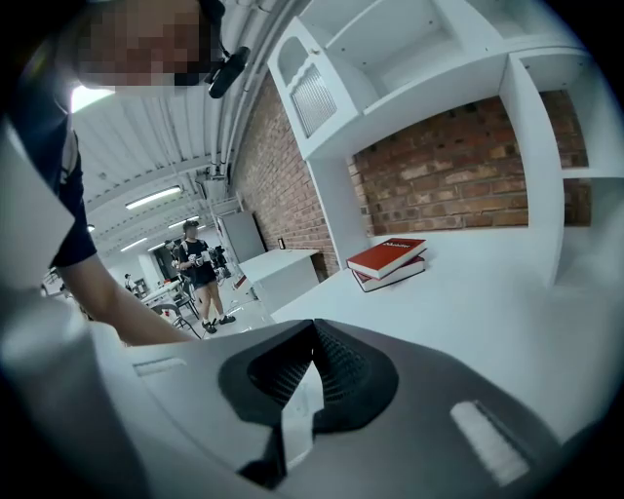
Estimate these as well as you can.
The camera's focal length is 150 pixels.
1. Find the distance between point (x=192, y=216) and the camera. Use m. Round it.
3.6 m
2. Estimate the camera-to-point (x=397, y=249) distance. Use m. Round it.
0.4 m
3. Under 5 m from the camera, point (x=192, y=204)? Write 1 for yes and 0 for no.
1
